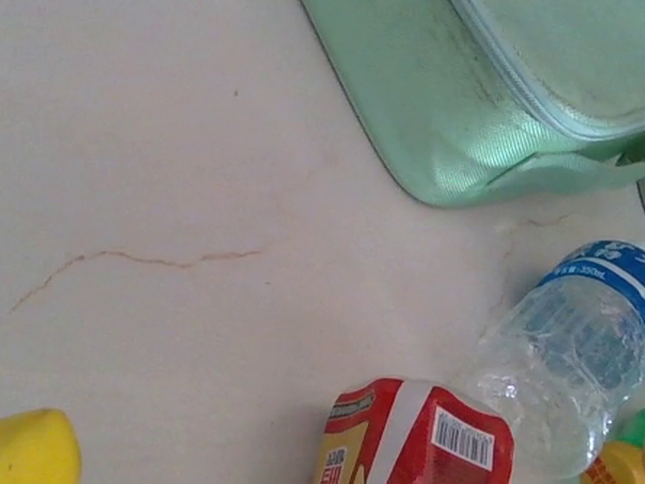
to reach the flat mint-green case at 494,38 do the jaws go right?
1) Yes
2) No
1
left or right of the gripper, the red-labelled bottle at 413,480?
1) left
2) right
2
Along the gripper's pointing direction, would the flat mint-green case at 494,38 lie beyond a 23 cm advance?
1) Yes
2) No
2
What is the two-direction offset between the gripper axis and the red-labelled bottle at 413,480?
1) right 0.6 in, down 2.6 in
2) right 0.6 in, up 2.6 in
1
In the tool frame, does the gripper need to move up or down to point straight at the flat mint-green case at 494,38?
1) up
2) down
1
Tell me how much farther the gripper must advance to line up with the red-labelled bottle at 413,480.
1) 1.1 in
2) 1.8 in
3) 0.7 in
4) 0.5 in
2
